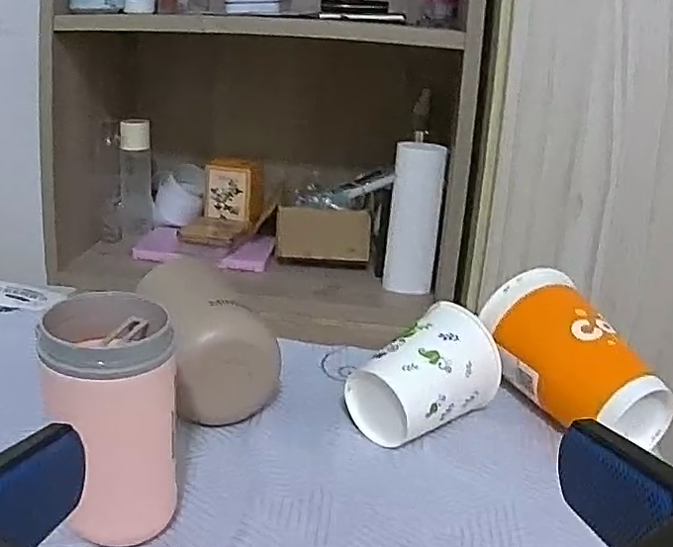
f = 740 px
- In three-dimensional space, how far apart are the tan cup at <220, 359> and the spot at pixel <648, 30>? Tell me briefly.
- 506mm or so.
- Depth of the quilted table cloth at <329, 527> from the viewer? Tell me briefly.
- Around 357mm.
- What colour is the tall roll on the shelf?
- The tall roll on the shelf is white.
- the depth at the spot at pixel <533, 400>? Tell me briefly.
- Somewhere near 469mm.
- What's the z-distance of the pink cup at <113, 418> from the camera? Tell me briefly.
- Its depth is about 289mm.
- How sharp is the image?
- Slightly soft and grainy.
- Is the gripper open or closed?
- It is open.
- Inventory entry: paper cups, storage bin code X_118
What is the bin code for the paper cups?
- The bin code for the paper cups is X_118.
